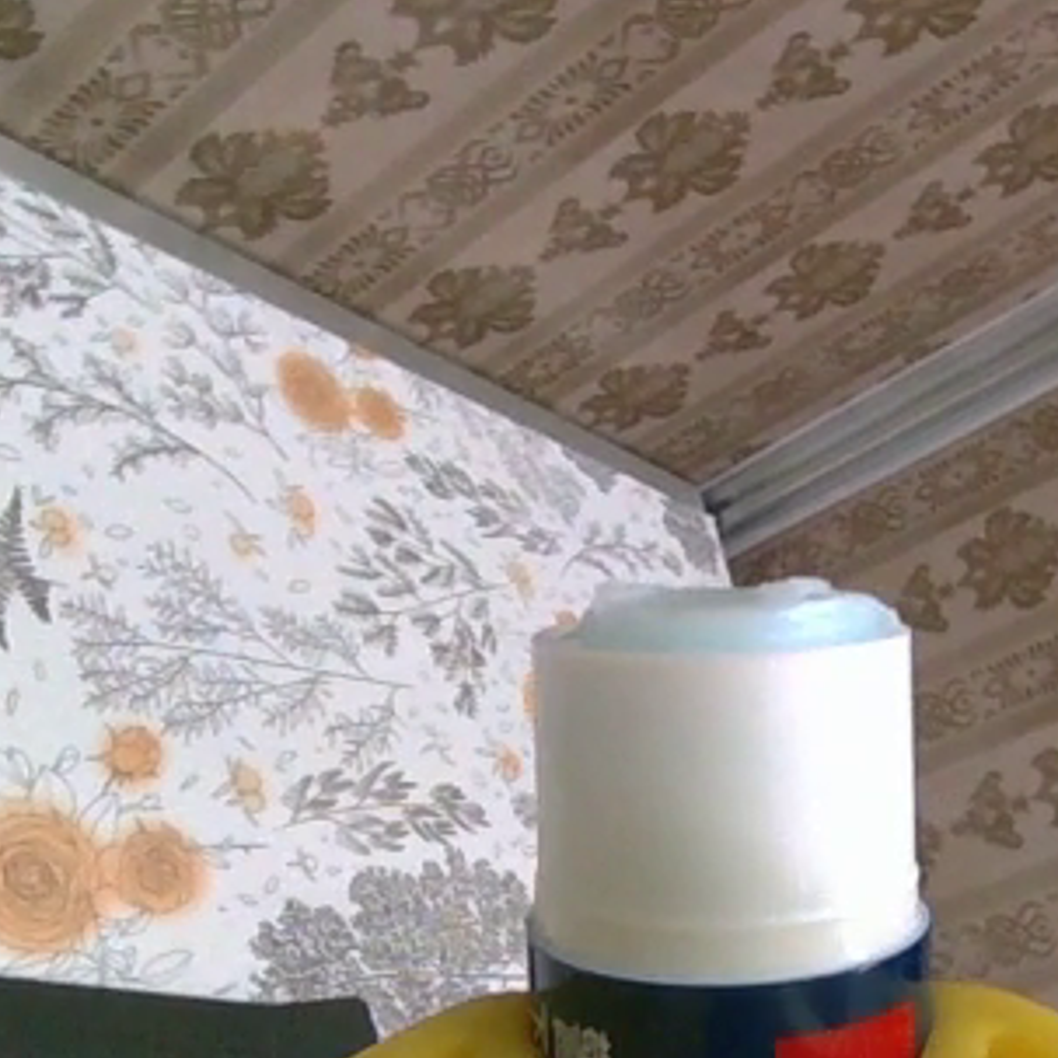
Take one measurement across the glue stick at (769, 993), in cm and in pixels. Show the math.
True size ≈ 2.3 cm
Opposite edges: (535, 993), (923, 993)
Apparent size = 923 − 535 = 388 px
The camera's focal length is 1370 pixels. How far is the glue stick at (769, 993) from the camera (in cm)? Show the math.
Distance = focal length × true size / apparent size = 1370 × 2.3 / 388 = 8.1 cm
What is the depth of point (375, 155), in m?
0.60
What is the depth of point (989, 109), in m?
0.68
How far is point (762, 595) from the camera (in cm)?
7.8
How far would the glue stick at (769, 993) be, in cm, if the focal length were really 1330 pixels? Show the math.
Distance = focal length × true size / apparent size = 1330 × 2.3 / 388 = 7.9 cm
